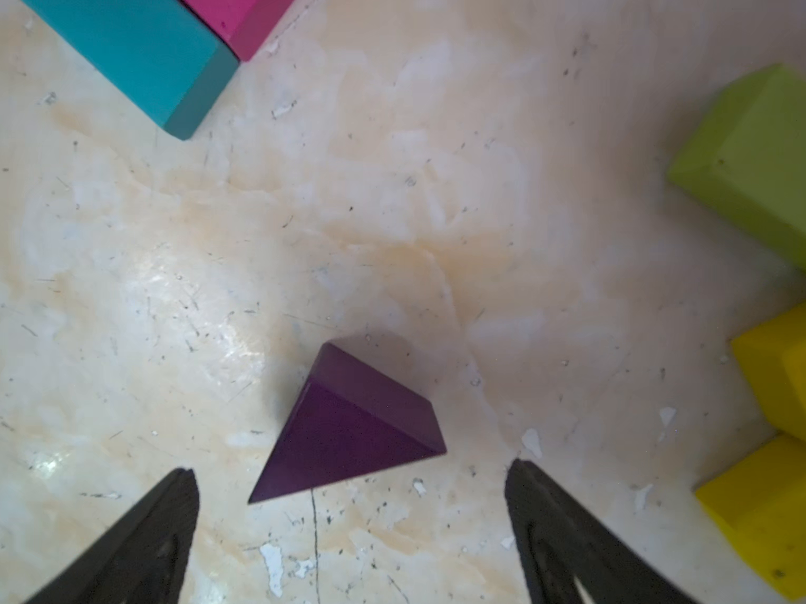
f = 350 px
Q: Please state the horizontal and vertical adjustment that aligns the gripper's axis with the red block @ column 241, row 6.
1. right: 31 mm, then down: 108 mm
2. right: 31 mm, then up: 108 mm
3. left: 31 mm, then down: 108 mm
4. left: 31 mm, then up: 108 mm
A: 4
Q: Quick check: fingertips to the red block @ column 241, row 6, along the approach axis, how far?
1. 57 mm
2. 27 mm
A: 1
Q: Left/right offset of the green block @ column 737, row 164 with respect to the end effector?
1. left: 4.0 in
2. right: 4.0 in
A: 2
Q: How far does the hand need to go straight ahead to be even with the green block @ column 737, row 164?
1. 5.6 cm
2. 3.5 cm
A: 2
